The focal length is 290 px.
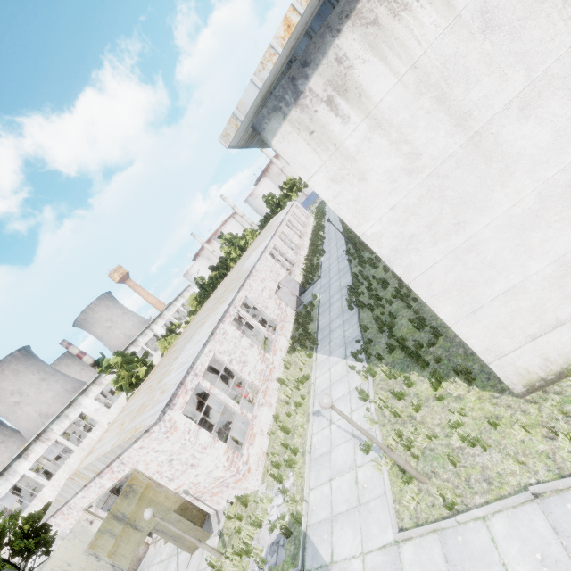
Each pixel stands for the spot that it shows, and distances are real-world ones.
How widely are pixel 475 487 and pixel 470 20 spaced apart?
816cm

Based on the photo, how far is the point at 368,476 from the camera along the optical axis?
801 centimetres

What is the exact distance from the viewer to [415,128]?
446cm

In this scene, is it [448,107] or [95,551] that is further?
[95,551]

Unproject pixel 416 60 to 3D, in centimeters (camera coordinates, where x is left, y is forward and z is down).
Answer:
(-188, 410, -323)

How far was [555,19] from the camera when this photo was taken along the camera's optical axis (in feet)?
12.2

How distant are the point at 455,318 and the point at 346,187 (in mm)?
3428

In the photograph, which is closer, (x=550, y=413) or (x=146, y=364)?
(x=550, y=413)

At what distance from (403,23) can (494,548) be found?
8649 millimetres

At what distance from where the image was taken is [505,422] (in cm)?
631

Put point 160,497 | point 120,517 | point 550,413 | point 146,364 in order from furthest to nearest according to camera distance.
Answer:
point 146,364 > point 160,497 > point 120,517 > point 550,413

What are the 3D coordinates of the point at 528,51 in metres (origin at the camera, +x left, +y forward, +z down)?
(-3.32, 3.90, -3.20)

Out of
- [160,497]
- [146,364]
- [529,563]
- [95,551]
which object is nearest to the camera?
[529,563]

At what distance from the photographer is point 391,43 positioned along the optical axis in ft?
13.3

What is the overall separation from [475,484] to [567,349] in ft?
11.0

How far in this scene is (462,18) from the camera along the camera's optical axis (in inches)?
151

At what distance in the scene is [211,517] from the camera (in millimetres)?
12594

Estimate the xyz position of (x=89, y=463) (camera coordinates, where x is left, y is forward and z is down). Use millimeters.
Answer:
(8108, 11820, 7369)

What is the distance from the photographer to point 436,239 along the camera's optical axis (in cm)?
514

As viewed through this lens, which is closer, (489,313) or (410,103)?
(410,103)

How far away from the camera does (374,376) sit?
10609 mm

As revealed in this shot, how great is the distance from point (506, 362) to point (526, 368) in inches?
17.3

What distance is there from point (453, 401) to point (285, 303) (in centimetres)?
1636
